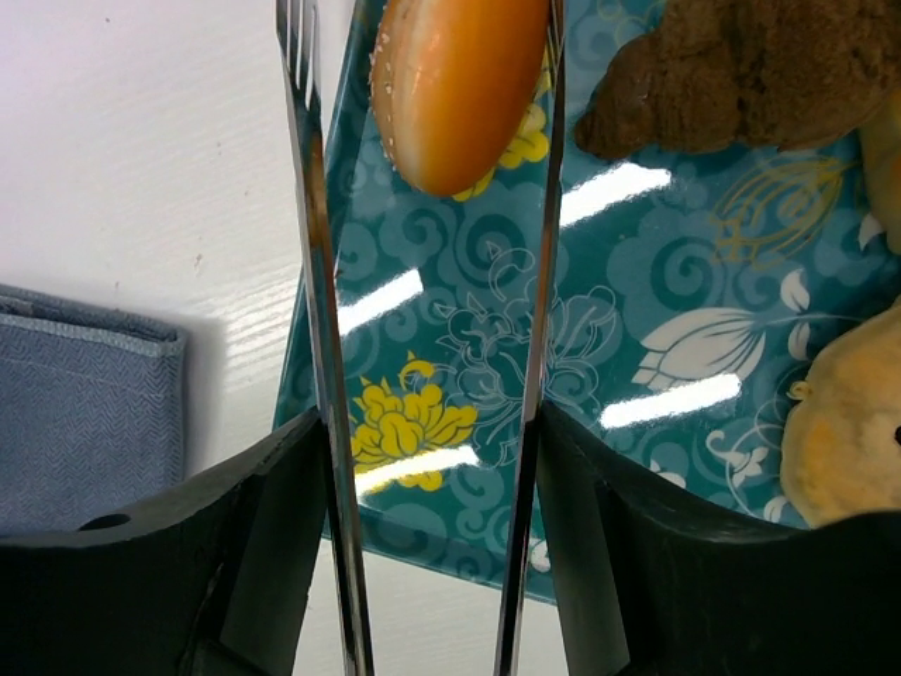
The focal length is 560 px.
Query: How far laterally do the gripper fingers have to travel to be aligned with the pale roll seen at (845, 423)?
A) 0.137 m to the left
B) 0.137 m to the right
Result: B) 0.137 m to the right
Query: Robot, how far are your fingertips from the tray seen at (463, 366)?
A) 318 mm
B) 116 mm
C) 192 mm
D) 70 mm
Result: D) 70 mm
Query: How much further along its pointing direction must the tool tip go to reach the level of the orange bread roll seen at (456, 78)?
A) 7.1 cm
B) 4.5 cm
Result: A) 7.1 cm
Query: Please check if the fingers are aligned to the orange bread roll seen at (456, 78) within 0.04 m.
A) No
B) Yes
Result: A) No
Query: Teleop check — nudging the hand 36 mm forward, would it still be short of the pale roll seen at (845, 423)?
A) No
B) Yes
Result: A) No
